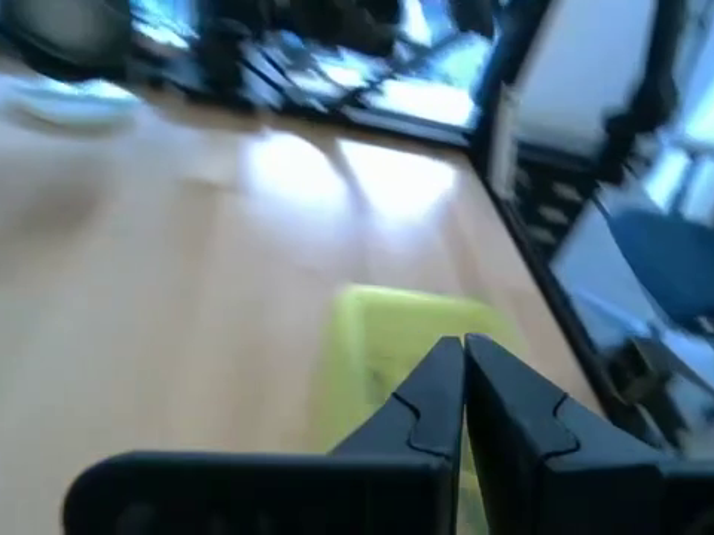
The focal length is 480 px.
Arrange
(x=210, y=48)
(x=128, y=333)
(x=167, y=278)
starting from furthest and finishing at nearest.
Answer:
(x=210, y=48), (x=167, y=278), (x=128, y=333)

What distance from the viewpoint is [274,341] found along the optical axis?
1.198 feet

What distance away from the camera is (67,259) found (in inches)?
14.89

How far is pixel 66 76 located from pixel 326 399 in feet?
1.259

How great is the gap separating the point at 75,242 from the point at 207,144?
0.211 m

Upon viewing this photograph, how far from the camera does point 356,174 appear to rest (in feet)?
1.951

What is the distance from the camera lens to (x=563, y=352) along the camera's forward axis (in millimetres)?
435

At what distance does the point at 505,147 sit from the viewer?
2.160ft

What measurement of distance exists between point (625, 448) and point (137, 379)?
31.4 centimetres

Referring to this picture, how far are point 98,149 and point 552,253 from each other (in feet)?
2.338

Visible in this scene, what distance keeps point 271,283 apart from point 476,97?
1.503ft

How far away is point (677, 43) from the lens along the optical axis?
656 mm

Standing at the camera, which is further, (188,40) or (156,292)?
(188,40)

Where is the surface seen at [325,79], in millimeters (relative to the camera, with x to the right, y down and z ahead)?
(-46, -280, 726)

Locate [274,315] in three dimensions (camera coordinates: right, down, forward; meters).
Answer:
(-0.063, 0.038, 0.384)

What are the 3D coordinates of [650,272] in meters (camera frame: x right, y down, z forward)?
(0.877, 0.015, 1.356)

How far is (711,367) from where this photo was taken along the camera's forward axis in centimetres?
189.2

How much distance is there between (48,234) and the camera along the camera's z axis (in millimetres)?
394

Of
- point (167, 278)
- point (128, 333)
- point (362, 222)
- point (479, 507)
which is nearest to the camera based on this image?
point (479, 507)

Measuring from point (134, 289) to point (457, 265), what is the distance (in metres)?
0.300

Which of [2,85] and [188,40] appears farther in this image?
[188,40]

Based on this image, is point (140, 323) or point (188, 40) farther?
point (188, 40)

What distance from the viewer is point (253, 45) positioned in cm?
62.5
